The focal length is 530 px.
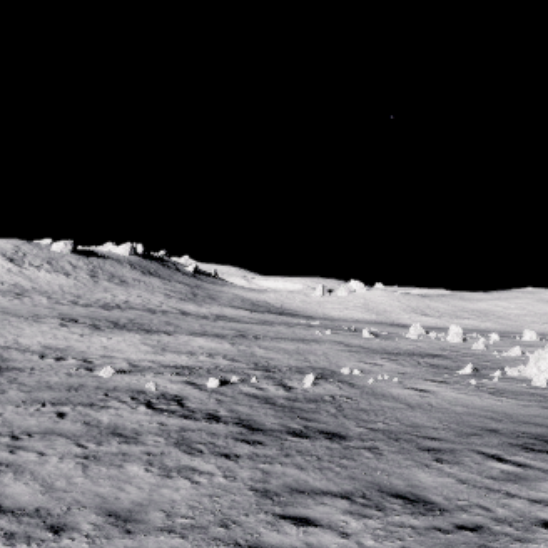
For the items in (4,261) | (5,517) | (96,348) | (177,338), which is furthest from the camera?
(4,261)

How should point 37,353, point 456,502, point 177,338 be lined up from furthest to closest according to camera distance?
point 177,338
point 37,353
point 456,502

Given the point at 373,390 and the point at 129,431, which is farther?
the point at 373,390

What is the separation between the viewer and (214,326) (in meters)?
43.6

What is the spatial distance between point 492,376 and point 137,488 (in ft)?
66.2

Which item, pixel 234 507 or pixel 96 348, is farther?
pixel 96 348

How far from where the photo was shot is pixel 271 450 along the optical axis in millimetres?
11328

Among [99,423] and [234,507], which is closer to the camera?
[234,507]

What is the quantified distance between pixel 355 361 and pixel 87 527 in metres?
21.4

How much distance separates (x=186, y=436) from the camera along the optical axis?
12.2m

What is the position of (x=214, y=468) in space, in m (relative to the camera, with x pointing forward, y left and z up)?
(10.09, 0.86, -3.21)

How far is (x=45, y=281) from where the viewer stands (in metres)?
72.0

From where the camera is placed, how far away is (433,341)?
1721 inches

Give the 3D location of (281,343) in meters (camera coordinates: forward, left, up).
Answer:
(35.23, -0.83, -4.16)

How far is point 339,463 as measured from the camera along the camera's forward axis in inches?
414

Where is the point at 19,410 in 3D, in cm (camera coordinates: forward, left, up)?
(1452, 568, -299)

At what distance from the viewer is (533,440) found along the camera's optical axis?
12.8 m

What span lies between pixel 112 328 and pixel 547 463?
30.1m

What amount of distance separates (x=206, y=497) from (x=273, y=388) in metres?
10.1

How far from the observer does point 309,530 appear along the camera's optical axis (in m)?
7.52

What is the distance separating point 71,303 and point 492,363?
3922 centimetres

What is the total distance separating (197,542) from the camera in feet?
23.6

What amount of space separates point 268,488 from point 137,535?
2.30 meters
